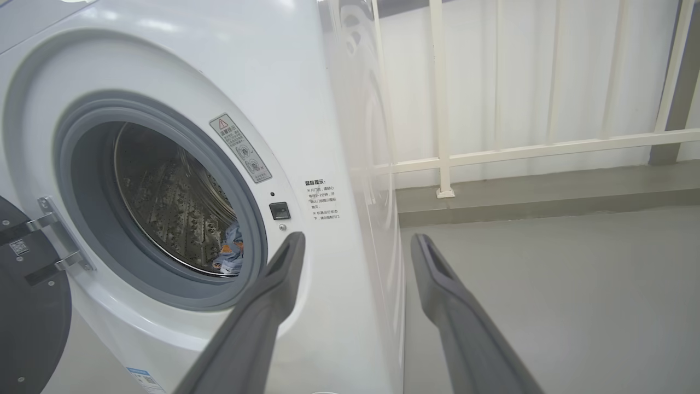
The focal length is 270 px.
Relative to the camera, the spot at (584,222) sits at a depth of 95cm.
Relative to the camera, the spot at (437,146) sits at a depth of 115cm.
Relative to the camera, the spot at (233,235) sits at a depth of 53cm.
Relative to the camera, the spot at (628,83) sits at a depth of 91cm.
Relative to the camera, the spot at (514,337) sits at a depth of 61cm.
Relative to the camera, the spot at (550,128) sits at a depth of 103cm.
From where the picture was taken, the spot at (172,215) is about 67cm away.
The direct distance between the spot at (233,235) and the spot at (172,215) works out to 25cm.
